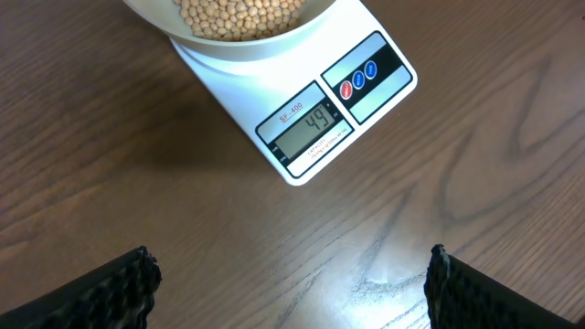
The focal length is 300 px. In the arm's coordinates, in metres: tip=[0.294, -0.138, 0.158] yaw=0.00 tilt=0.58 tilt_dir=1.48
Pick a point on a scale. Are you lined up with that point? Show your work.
Scale: pixel (305, 97)
Where the gripper would land: (281, 226)
Gap right in the image ≈ 0.018 m
Gap up in the image ≈ 0.109 m
Image right, in the arm's axes = (cos(yaw), sin(yaw)) = (cos(0.00), sin(0.00)) = (1.000, 0.000)
Image up, in the arm's axes = (-sin(yaw), cos(yaw)) = (0.000, 1.000)
Move = gap right × image right + gap up × image up = 0.018 × (1.000, 0.000) + 0.109 × (0.000, 1.000) = (0.018, 0.109) m
Goal = tip + move = (0.294, -0.138) + (0.018, 0.109) = (0.312, -0.029) m
Length of the move = √(0.018² + 0.109²) = 0.110 m
Lined up (within 0.02 m)? 0.110 ≥ 0.02, so no
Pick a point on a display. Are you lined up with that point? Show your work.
Display: pixel (309, 128)
Where the gripper would land: (281, 226)
Gap right in the image ≈ 0.021 m
Gap up in the image ≈ 0.083 m
Image right, in the arm's axes = (cos(yaw), sin(yaw)) = (cos(0.00), sin(0.00)) = (1.000, 0.000)
Image up, in the arm's axes = (-sin(yaw), cos(yaw)) = (0.000, 1.000)
Move = gap right × image right + gap up × image up = 0.021 × (1.000, 0.000) + 0.083 × (0.000, 1.000) = (0.021, 0.083) m
Goal = tip + move = (0.294, -0.138) + (0.021, 0.083) = (0.315, -0.055) m
Length of the move = √(0.021² + 0.083²) = 0.086 m
Lined up (within 0.02 m)? 0.086 ≥ 0.02, so no
